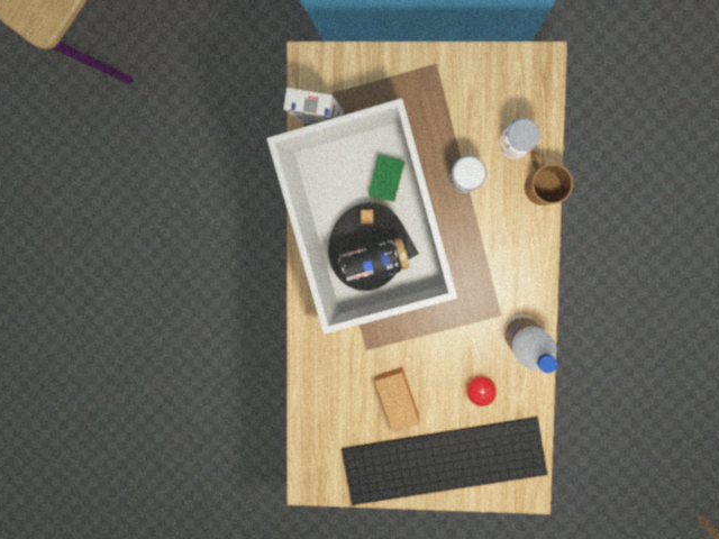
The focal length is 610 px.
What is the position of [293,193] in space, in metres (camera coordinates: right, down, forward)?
(-0.126, -0.146, 1.181)

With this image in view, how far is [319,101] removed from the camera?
3.713 feet

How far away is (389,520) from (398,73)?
61.41 inches

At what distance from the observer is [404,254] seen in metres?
1.137

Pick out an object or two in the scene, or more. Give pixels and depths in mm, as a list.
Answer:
- keyboard [445,460]: 1306 mm
- bottle [530,344]: 1065 mm
- mug [547,182]: 1248 mm
- jar [373,262]: 1136 mm

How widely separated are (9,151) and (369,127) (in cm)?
154.9

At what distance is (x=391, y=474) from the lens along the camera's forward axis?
132.1 cm

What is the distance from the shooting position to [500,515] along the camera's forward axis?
2091 millimetres

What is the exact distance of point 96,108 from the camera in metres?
2.135

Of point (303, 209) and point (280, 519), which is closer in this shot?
point (303, 209)

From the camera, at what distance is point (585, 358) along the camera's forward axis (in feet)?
6.613

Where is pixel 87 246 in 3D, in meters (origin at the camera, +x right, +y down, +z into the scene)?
(-0.944, -0.081, 2.178)

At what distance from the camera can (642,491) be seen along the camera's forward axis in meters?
2.030

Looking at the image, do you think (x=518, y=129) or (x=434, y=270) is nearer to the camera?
(x=518, y=129)

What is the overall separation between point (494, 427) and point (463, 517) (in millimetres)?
974

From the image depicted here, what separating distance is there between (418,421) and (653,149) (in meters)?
1.292

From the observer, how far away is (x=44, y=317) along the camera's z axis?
2216mm

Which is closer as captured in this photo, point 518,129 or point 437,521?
point 518,129
